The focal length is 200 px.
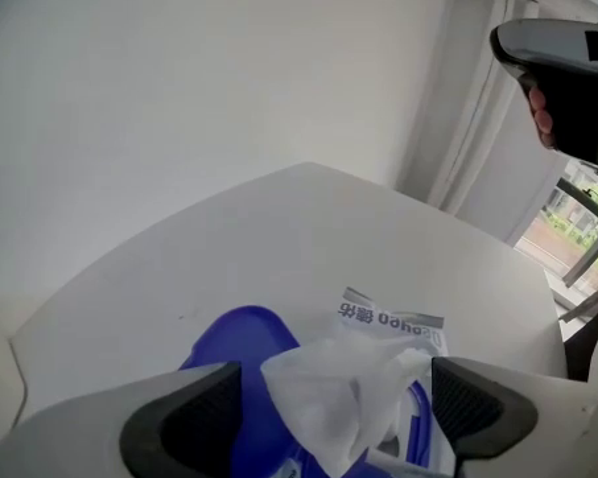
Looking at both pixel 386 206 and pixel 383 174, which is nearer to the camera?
pixel 386 206

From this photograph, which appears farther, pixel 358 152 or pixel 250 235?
pixel 358 152

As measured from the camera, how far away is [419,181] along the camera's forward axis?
1.439 metres

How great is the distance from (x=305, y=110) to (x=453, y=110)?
1313 millimetres

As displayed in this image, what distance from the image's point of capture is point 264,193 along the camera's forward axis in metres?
0.342

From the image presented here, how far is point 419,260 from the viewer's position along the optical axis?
0.229 meters

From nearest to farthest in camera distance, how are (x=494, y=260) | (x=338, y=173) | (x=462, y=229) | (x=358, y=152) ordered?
(x=494, y=260) < (x=462, y=229) < (x=338, y=173) < (x=358, y=152)

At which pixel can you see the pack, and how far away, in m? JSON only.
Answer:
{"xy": [394, 320], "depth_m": 0.132}

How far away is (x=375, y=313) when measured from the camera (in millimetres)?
139

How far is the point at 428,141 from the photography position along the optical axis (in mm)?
1244

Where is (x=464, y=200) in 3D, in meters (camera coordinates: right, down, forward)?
(1.225, -0.339, 1.201)

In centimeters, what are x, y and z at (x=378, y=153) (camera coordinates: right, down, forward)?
(35.2, -40.5, 85.4)

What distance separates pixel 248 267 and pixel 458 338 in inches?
9.12

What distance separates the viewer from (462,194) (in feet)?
3.748

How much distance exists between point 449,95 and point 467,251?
4.750 feet

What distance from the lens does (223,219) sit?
278mm

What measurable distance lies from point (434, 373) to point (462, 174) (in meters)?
1.561

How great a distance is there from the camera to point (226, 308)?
0.173 meters
